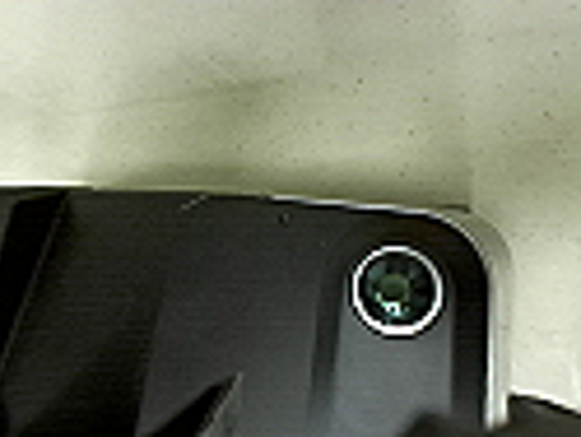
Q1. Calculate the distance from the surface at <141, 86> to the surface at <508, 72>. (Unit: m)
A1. Roughly 0.575 metres.

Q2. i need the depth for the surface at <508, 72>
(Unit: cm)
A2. I'd estimate 50.8 centimetres.

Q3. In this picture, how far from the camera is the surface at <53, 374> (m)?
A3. Maybe 0.381 metres.

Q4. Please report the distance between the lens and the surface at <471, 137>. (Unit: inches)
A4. Somewhere near 20.2 inches.

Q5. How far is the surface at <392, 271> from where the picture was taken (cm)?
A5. The depth is 24.5 centimetres.

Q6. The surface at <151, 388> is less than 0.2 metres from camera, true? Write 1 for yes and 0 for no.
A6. 0

